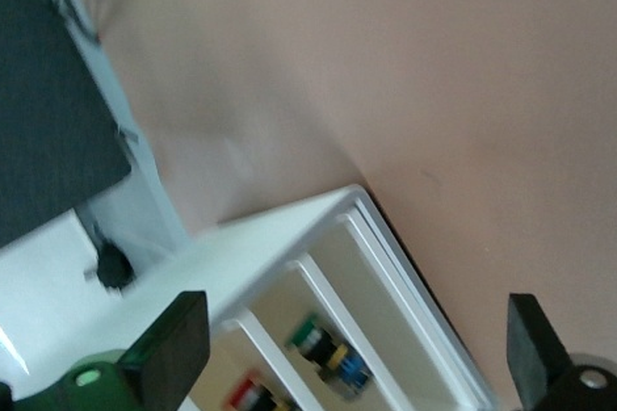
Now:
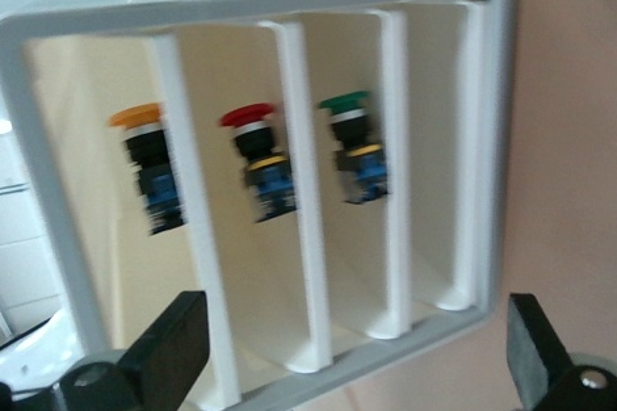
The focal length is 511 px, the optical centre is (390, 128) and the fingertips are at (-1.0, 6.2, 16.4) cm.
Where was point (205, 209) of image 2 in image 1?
out of view
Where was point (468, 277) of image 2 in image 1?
[462, 390]
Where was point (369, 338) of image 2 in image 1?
out of view
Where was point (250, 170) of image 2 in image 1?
out of view
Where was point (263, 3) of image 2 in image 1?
[221, 318]
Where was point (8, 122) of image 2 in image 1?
out of view
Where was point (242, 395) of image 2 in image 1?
out of view
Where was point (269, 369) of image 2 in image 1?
out of view
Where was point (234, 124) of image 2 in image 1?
[236, 403]
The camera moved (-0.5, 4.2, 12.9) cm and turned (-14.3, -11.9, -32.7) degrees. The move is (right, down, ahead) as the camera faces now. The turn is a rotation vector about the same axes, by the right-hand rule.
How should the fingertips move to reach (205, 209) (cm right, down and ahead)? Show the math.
In image 1: out of view, so can't triangulate
Depth ≈ 27.8 cm
Right of the camera = (x - centre x) × depth / focal length = (205 - 390) × 27.8 / 511 = -10.1 cm
Down from the camera = (y - centre y) × depth / focal length = (209 - 128) × 27.8 / 511 = 4.4 cm
Offset = (right, down, depth) - fingertips = (-10.1, 4.4, 27.8) - (-1.0, 6.2, 16.4) = (-9.1, -1.8, 11.4) cm
If I closed now, would that point be between the fingertips? no
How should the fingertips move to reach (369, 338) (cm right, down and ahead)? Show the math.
In image 1: out of view, so can't triangulate
Depth ≈ 39.6 cm
Right of the camera = (x - centre x) × depth / focal length = (369 - 390) × 39.6 / 511 = -1.6 cm
Down from the camera = (y - centre y) × depth / focal length = (338 - 128) × 39.6 / 511 = 16.3 cm
Offset = (right, down, depth) - fingertips = (-1.6, 16.3, 39.6) - (-1.0, 6.2, 16.4) = (-0.6, 10.1, 23.2) cm
If I closed now, would that point be between the fingertips? no
